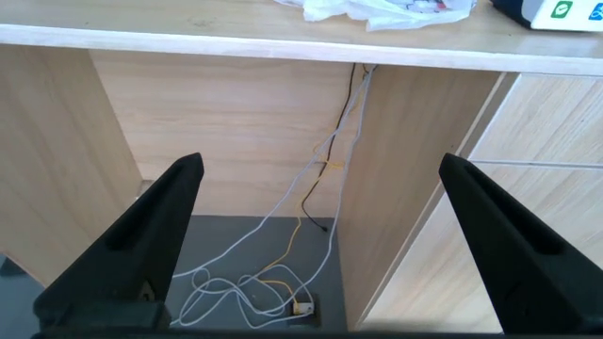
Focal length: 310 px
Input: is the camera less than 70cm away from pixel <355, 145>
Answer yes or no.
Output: No
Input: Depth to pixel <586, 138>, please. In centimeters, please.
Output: About 39.2cm
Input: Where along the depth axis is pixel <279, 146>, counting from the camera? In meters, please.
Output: About 1.036m
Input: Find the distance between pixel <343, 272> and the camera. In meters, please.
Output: About 1.129m
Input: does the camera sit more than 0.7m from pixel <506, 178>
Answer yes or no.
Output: No
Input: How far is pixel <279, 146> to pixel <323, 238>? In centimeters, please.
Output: About 43.3cm
